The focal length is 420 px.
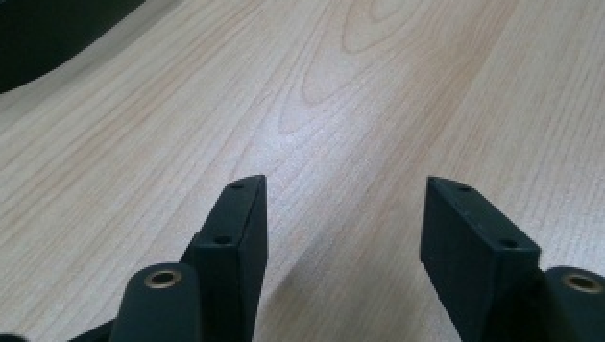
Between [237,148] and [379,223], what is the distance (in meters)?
0.054

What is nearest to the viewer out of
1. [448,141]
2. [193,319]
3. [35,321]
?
[193,319]

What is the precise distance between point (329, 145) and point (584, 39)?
0.110 metres

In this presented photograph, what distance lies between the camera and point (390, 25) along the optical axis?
171 mm

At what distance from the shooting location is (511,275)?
0.069m

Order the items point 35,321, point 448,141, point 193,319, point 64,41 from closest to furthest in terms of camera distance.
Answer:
point 193,319 < point 35,321 < point 448,141 < point 64,41

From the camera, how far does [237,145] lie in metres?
0.143

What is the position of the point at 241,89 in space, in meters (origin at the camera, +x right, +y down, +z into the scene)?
(-0.023, -0.030, 0.156)

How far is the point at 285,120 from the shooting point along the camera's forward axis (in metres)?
0.148

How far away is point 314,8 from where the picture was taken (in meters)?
0.179

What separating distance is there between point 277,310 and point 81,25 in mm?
135

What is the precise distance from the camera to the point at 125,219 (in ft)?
0.426

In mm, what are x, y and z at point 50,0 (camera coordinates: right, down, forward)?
(-91, -61, 152)

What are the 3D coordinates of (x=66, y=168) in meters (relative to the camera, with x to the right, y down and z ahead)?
(-0.080, -0.001, 0.141)

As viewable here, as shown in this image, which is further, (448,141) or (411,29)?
(411,29)

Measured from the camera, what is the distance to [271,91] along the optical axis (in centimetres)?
15.5

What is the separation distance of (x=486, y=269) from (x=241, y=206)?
0.156 ft

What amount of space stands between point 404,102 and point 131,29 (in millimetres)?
117

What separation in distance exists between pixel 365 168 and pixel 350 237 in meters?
0.025

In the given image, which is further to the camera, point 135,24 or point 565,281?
point 135,24

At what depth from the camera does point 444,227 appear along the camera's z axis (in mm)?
86

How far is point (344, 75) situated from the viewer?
157 mm

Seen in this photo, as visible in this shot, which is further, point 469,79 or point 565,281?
point 469,79
